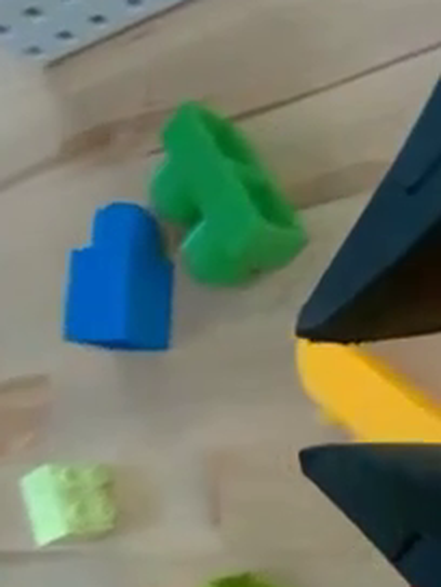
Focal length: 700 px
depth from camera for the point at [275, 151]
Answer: Approx. 0.296 metres
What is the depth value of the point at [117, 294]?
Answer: Approx. 0.285 metres
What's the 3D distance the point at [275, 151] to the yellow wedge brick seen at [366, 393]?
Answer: Approx. 0.116 metres
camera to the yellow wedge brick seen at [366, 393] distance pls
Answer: Approx. 0.222 metres
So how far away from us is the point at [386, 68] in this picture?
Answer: Approx. 0.277 metres
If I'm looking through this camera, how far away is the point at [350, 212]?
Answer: Approx. 0.273 metres
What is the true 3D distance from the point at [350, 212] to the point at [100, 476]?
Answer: Approx. 0.154 metres
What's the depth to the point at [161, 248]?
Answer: Approx. 0.309 metres
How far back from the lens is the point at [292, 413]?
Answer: Approx. 0.269 metres
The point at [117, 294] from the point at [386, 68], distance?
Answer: Approx. 0.129 metres
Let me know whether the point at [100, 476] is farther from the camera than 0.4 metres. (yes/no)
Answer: No
